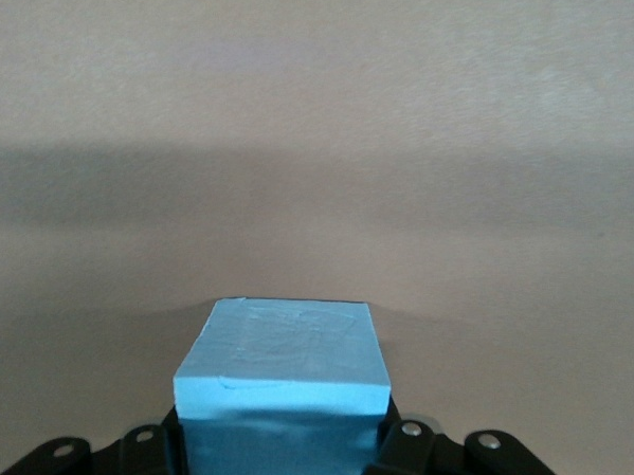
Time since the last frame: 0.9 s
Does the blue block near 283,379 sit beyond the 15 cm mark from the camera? No
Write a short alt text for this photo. A blue block sits between black gripper parts in front of a beige surface crossed by soft shadows.
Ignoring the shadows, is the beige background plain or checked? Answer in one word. Plain
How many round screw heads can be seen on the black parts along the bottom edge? Four screw heads
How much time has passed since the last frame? It has been 0.9 s since the last frame.
